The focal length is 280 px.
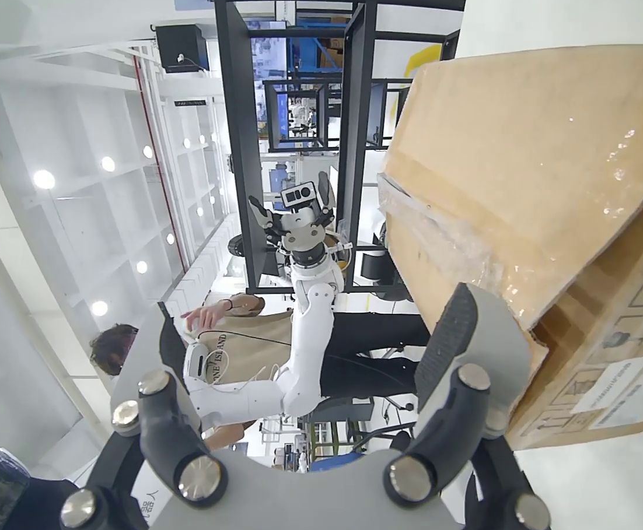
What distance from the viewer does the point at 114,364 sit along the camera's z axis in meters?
0.943

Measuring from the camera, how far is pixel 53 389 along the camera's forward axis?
3046 millimetres

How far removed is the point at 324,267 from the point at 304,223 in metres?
0.113

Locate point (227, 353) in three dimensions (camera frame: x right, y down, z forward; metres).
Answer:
(-0.331, 0.320, 0.993)

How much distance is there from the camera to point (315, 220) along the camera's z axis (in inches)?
18.12

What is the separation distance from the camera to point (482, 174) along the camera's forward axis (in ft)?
0.632

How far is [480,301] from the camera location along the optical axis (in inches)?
3.29

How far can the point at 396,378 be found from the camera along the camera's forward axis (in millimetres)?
978

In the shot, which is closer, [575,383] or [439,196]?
[575,383]

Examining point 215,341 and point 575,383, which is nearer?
point 575,383

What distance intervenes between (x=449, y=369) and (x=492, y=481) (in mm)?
27

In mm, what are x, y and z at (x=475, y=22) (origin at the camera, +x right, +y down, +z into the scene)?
(259, -407, 451)

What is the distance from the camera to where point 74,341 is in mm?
3075

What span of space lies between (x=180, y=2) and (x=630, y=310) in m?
4.219

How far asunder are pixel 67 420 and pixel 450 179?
15.468 feet

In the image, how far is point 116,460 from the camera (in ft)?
0.211

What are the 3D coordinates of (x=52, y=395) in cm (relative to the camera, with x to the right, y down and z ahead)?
(-304.8, 147.8, 303.2)

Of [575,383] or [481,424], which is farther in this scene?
[575,383]

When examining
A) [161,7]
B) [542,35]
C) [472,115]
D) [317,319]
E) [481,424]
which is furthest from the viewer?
[161,7]

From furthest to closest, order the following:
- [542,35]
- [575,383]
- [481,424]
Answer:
1. [542,35]
2. [575,383]
3. [481,424]

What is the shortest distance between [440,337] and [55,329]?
13.925 feet

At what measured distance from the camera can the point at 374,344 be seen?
1032 mm
